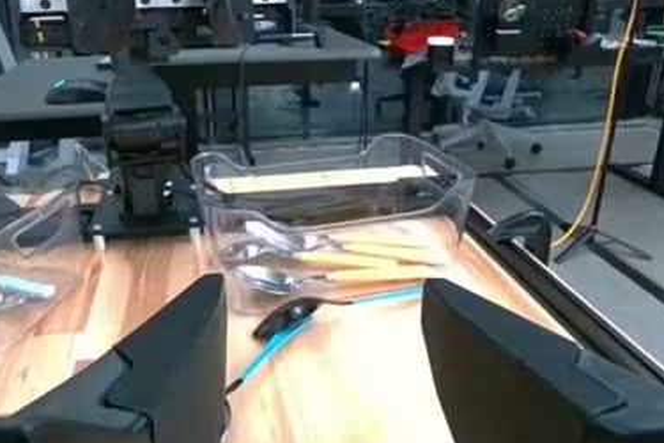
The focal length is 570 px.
Seen from the wrist camera, the spoon at pixel 264,279 is offset from the fingertips by 3 cm to the left.
The camera is separated from the spoon at pixel 264,279 by 54 cm.
